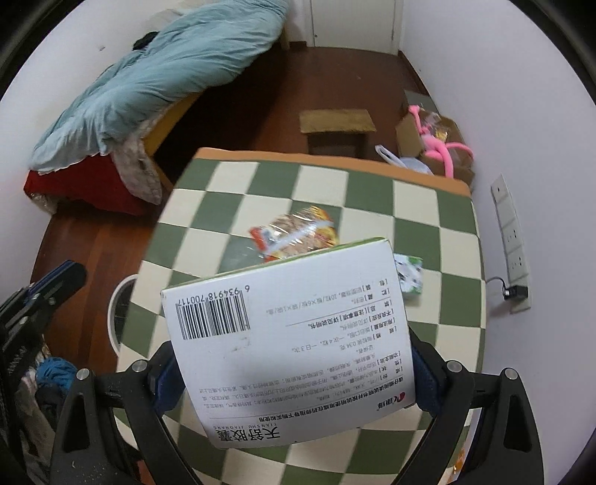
Need to know the nearer one: point <286, 56> or point <198, 113>.

Point <198, 113>.

what is distance of point <290, 286> to the camera
Roughly is fine.

3 in.

From the camera, how far is point <360, 99>? Roughly is fine.

43 in.

Compute the depth of point <333, 92> in camera coordinates. Roughly is fine.

45 in.

What's the distance to point <253, 415> from the camera position? Roughly is fine.

3 in.

How far from the camera would you say point <383, 102> is? Roughly is fine.

43 in.

Give me the direct distance from point <360, 99> to point <198, 113>. Roughly is fine.

40 in.

How far apart are point <333, 92> and point <286, 56> in real space, point to point? Roughly is fine.

36 in.

